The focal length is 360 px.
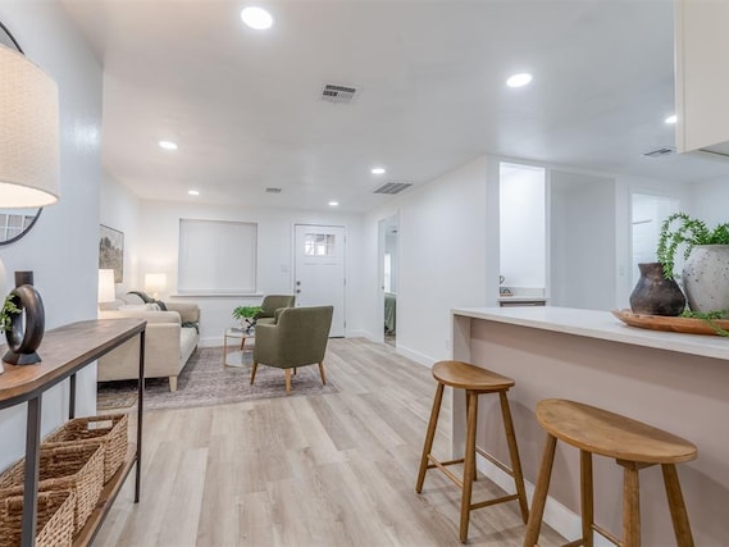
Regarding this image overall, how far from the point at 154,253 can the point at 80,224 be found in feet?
13.8

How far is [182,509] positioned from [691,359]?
216cm

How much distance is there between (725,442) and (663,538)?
43cm

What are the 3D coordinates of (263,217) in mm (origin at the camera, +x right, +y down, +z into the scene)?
(-1728, -969, 6138)

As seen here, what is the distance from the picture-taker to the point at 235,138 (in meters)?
3.17

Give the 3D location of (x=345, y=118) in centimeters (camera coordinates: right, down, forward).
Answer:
(-14, -119, 274)

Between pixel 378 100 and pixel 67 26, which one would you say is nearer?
pixel 67 26

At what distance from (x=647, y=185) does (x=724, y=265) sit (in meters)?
4.31

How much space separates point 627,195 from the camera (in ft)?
13.9

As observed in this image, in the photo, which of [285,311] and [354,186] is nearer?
[285,311]

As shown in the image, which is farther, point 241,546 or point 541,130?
point 541,130

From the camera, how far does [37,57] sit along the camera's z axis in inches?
57.7

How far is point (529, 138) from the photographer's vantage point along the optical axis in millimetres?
3089

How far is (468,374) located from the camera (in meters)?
1.68

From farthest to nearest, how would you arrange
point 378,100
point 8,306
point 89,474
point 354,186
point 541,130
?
point 354,186 > point 541,130 > point 378,100 > point 89,474 > point 8,306

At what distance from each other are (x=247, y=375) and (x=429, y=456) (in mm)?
2701

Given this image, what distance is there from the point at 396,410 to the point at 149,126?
3065 mm

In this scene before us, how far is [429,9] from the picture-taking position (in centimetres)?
162

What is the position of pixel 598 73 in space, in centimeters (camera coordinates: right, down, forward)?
(141, -120, 210)

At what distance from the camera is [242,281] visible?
613 centimetres

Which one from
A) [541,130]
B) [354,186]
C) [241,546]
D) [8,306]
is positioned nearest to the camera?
[8,306]

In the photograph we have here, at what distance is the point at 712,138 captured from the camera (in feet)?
3.28

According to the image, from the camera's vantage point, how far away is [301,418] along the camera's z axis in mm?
2800
